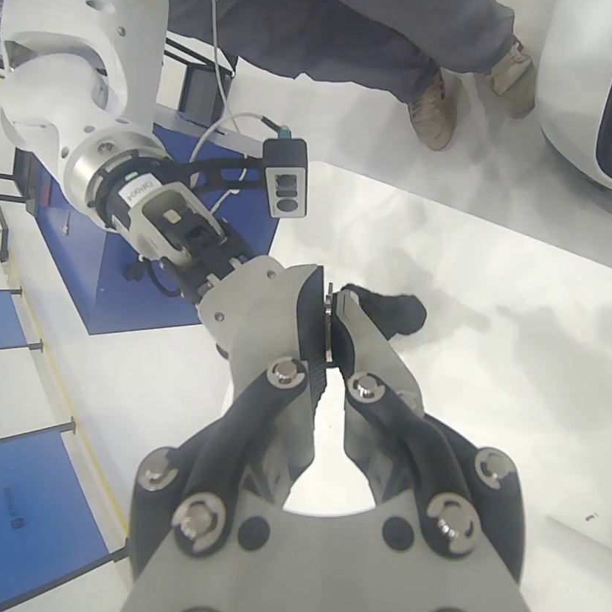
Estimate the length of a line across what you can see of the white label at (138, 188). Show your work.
Real size ≈ 2.4 cm
Opposite edges: (124, 199), (154, 177)
Apparent size = √((154 - 124)² + (199 - 177)²) = 37 px
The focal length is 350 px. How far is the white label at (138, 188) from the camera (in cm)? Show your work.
Depth = focal length × real size / apparent size = 350 × 2.4 / 37 = 22.7 cm
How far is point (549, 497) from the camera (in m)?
0.336
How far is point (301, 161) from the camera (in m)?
0.266
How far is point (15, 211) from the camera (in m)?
4.954
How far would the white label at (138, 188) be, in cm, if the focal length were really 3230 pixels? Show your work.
Depth = focal length × real size / apparent size = 3230 × 2.4 / 37 = 209.5 cm
